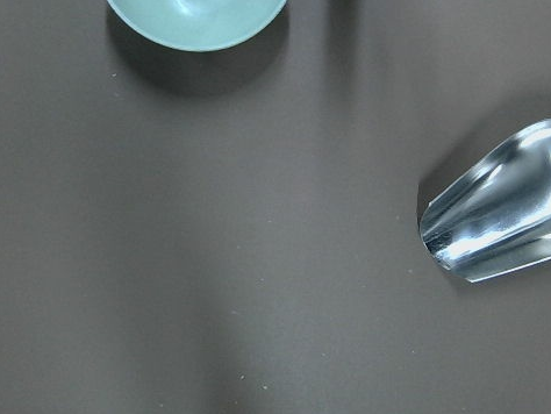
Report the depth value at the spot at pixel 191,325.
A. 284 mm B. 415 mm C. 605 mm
B
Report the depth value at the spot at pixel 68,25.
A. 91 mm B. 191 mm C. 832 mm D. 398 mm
D
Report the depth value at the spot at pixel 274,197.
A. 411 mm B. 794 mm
A
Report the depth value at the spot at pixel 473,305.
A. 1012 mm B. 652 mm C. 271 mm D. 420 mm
D
